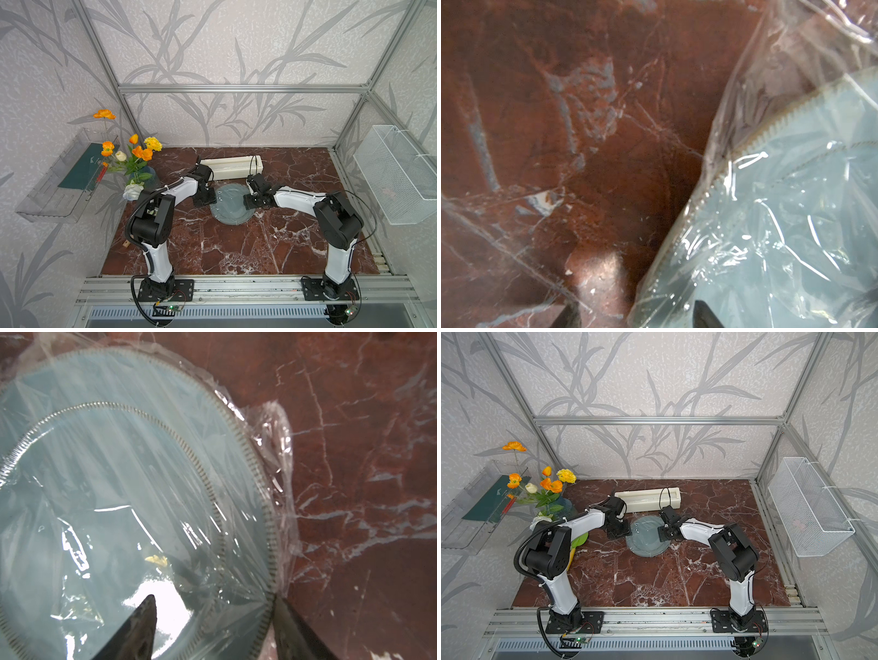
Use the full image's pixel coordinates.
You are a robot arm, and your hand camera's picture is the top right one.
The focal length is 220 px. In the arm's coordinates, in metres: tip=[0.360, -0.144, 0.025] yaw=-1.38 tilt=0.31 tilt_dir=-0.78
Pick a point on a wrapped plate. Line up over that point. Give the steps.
Wrapped plate: at (812, 216)
Spot straight below the gripper: (629, 289)
Error right in the picture ~ 0.092 m
Error up in the picture ~ 0.032 m
Picture right, in the arm's axes = (cos(yaw), sin(yaw)) = (cos(-1.38), sin(-1.38)) = (0.190, -0.982)
Picture up, in the arm's axes = (-sin(yaw), cos(yaw)) = (0.982, 0.190)
Move = error right * picture right + error up * picture up = 0.092 * (0.190, -0.982) + 0.032 * (0.982, 0.190) = (0.049, -0.084) m
New position = tip + move = (0.360, -0.144) + (0.049, -0.084) = (0.409, -0.228) m
Distance to move = sqrt(0.049**2 + (-0.084)**2) = 0.097 m
Lined up before the move (within 0.02 m)? 0.097 >= 0.02, so no
